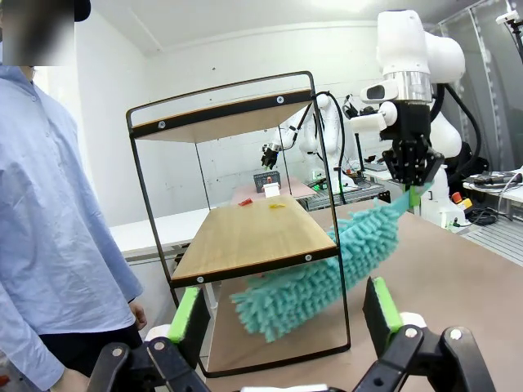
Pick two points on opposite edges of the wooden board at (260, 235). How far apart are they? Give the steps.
Physical size: about 19.3 cm
Endpoints: (187, 250), (317, 224)
Size in pixels = sqrt((317 - 187)^2 + (250 - 224)^2) = 133 px
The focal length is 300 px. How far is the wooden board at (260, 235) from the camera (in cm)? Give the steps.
Distance = focal length * physical size / size in pixels = 300 * 19.3 / 133 = 43.5 cm
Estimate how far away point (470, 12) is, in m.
2.605
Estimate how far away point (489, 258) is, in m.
0.475
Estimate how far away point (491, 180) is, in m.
1.073
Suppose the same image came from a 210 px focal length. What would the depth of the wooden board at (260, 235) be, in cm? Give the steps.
Distance = focal length * physical size / size in pixels = 210 * 19.3 / 133 = 30.5 cm
